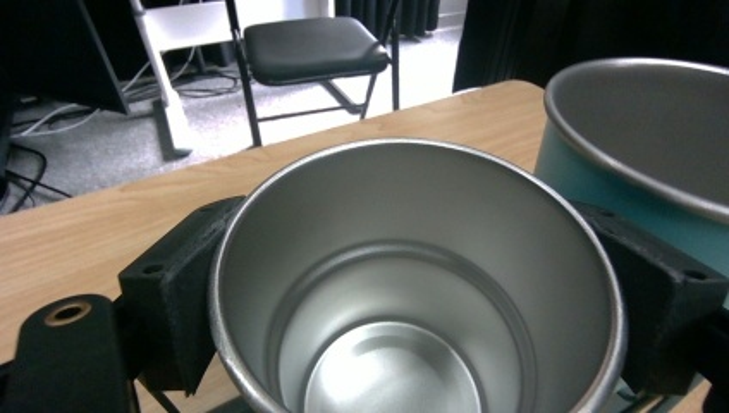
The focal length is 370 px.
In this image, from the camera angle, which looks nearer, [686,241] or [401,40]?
[686,241]

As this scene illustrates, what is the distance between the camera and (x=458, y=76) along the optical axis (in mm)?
1428

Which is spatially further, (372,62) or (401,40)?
(401,40)

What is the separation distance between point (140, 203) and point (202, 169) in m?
0.059

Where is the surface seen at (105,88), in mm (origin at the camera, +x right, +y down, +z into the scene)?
(-913, -417, 1305)

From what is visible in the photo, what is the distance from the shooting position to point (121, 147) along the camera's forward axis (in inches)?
56.07

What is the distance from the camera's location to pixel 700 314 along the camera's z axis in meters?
0.062

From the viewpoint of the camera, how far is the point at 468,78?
1.398 metres

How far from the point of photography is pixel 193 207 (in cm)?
30.0

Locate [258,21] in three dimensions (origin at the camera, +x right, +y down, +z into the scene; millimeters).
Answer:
(-443, -776, 1555)

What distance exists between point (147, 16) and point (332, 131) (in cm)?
137.0

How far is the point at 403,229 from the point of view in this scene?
0.331ft

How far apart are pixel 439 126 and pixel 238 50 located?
725 millimetres

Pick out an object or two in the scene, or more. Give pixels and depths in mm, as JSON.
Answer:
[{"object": "steel cup", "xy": [411, 284], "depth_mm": 106}, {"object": "teal cup", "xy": [637, 155], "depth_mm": 136}]

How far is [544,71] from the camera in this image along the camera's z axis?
4.435ft

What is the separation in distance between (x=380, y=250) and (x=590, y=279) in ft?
0.164

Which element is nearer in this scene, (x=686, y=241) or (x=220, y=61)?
(x=686, y=241)

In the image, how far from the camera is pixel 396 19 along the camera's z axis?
1019 mm
